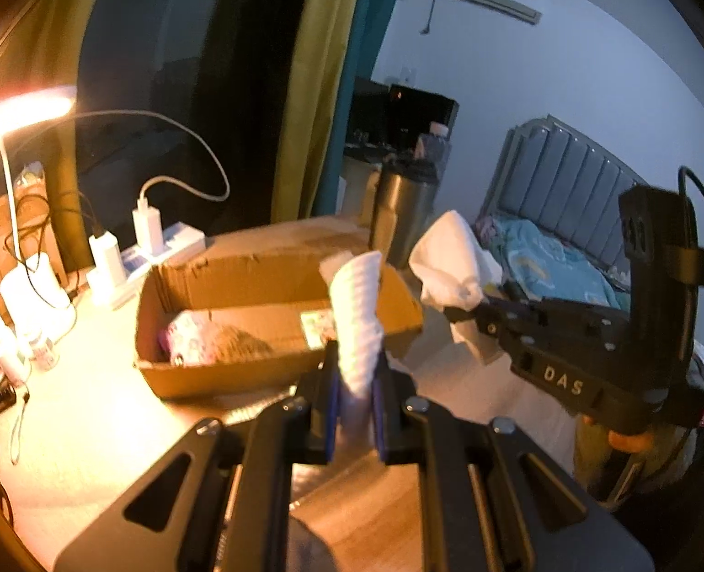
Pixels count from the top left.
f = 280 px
* **measured depth of the surface at 549,313:** 154 millimetres
* **distant one of the surface at 434,447, the surface at 501,78:** the surface at 501,78
* **the surface at 360,55 distance from lens:** 1113 millimetres
* **range to the surface at 151,281:** 231 millimetres
* **d(the surface at 549,313, the surface at 434,447):** 147 millimetres
